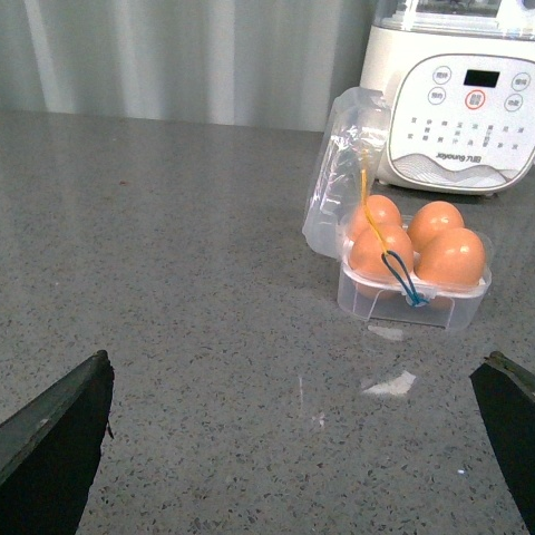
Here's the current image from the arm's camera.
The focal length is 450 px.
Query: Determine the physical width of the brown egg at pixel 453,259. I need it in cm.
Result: Best guess: 4.1 centimeters.
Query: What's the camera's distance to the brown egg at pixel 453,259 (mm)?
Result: Roughly 293 millimeters from the viewpoint.
